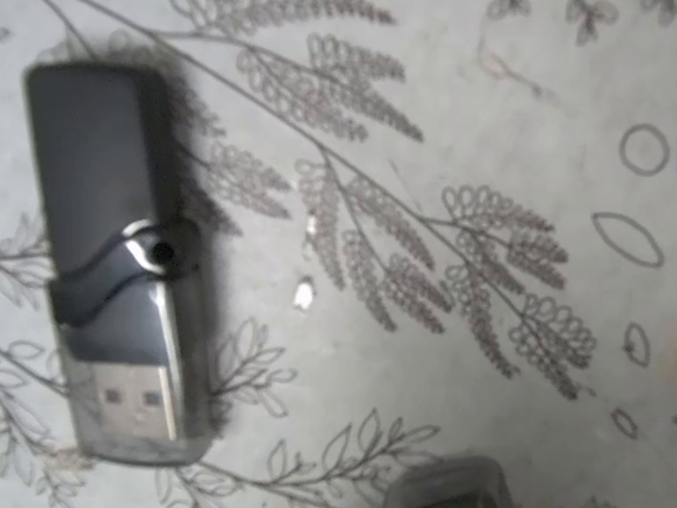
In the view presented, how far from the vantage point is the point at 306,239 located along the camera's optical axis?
0.291 feet

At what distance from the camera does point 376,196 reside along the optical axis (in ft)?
0.277

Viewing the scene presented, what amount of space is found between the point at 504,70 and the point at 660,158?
2.3 centimetres

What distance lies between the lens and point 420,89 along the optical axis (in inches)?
3.11

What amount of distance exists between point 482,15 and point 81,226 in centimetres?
5.9

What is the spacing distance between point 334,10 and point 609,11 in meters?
0.035

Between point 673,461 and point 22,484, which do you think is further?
point 22,484

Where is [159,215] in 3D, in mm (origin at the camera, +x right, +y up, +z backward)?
(-23, 4, -86)

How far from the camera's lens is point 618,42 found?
0.231 feet

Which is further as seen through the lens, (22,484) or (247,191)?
(22,484)

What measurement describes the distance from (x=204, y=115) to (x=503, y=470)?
0.066 m

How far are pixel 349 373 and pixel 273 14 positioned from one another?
0.158 feet

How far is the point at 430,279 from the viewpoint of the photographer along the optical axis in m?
0.085

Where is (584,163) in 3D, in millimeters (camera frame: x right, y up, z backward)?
(33, 11, -75)

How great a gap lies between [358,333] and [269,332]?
14mm

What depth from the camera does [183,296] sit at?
89mm

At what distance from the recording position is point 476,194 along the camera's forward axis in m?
0.080

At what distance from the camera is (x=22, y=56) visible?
94 mm

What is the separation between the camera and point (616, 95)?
0.236 ft

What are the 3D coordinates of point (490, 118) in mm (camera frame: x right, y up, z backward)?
(21, 17, -77)

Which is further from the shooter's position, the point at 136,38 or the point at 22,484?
the point at 22,484
